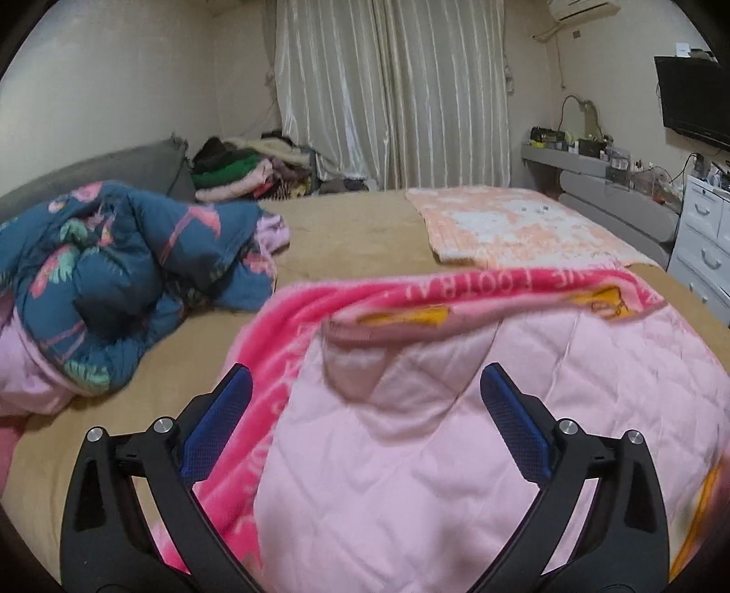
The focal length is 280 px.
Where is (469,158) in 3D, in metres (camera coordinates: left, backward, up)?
(-0.983, -2.302, 1.239)

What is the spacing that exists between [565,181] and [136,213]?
2.50 m

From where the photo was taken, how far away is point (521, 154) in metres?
2.24

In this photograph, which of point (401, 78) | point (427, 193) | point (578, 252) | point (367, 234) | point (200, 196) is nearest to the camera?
point (578, 252)

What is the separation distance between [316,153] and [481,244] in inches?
80.96

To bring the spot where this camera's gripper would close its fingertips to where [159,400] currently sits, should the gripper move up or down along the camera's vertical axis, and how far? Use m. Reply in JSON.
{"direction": "down", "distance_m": 0.157}

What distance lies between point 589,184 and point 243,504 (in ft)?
7.50

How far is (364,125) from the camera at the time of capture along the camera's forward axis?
2166 millimetres

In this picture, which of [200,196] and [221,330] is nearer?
[221,330]

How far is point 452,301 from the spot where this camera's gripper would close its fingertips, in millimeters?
405

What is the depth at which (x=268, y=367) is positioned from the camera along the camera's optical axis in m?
0.41

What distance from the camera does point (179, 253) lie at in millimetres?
501

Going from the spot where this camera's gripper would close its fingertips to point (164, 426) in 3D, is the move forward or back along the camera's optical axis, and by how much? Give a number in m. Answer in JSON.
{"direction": "back", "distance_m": 0.071}

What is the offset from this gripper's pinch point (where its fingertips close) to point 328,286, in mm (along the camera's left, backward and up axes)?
(73, -436, 43)

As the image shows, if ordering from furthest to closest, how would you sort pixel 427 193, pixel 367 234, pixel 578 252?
1. pixel 427 193
2. pixel 367 234
3. pixel 578 252

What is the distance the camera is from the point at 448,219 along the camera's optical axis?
3.120 feet

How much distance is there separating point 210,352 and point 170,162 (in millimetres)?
1582

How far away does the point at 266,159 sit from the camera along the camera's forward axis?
177.8 cm

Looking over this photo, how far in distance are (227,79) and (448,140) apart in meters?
2.25

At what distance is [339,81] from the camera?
6.437ft

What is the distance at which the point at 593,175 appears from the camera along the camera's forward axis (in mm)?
1370

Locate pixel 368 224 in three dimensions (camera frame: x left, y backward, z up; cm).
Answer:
(-1.3, -99.3, 23.7)

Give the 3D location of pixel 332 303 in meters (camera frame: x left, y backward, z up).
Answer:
(0.059, -0.511, -0.023)

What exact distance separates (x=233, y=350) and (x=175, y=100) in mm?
2296

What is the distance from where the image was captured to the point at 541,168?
7.062 feet

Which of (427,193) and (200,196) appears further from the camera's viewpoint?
(200,196)

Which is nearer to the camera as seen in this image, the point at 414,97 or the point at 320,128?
the point at 414,97
